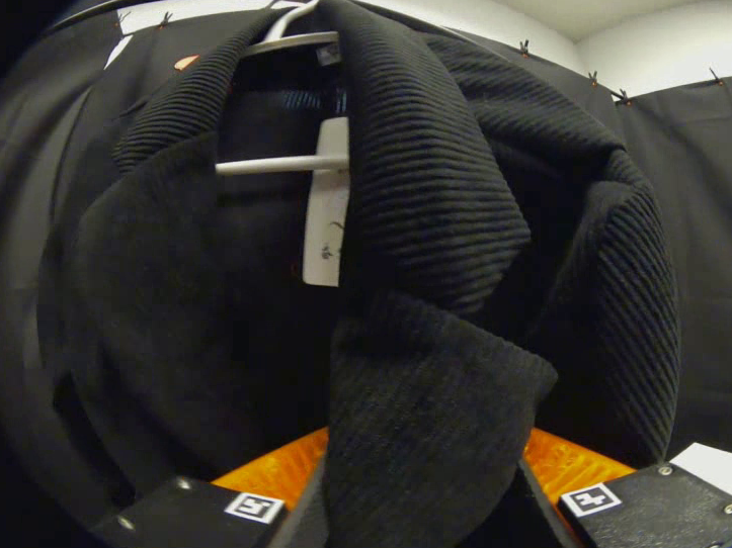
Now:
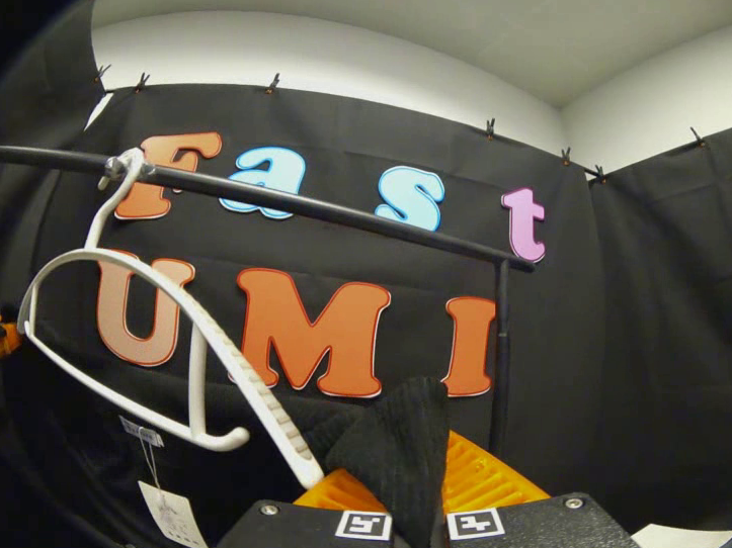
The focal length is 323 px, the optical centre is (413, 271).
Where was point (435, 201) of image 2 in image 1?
hidden
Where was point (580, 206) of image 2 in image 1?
[610, 123]
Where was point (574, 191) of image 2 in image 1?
[603, 109]
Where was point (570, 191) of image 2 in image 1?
[600, 109]
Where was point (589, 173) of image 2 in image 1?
[615, 95]
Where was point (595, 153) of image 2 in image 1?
[618, 79]
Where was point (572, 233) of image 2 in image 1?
hidden
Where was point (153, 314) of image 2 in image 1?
hidden
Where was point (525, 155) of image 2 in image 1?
[558, 73]
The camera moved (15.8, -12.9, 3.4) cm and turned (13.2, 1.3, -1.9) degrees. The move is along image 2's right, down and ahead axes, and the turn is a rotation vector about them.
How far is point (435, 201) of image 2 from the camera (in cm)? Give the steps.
In image 1: hidden, so can't triangulate
Depth ≈ 98.1 cm
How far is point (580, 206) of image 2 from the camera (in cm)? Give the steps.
In image 1: (610, 123)
Lens distortion: too large to triangulate
Depth ≈ 121.6 cm
